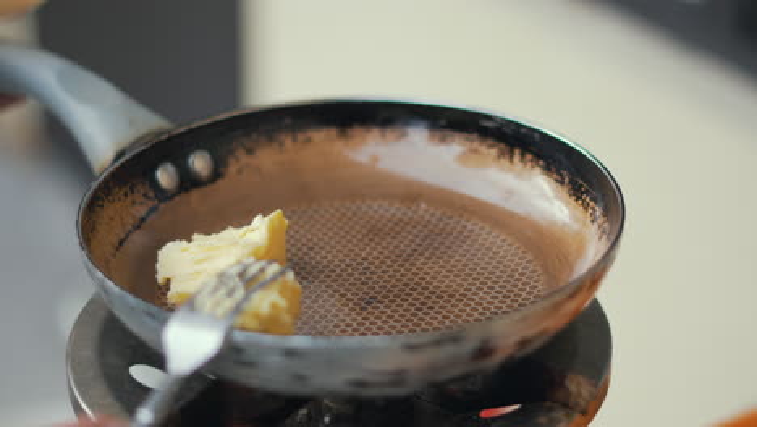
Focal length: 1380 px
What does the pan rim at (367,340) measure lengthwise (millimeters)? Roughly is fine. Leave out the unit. 191
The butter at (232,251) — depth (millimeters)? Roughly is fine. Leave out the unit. 536
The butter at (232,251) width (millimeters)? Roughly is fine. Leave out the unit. 57
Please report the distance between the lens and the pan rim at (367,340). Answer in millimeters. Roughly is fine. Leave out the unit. 459
